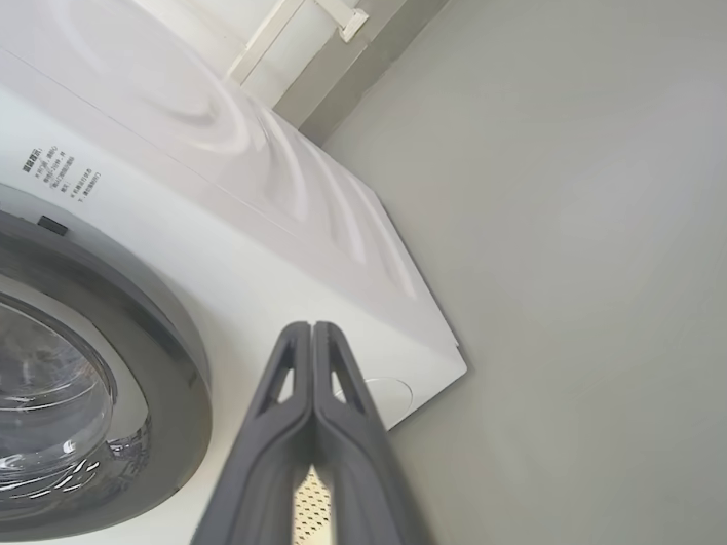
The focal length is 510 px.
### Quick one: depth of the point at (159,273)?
Around 412mm.

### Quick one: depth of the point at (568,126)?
Around 715mm.

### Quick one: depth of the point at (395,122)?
Around 1052mm.

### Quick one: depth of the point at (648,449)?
Around 460mm.

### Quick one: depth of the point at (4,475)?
Around 512mm.

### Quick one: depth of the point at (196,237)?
Around 400mm.

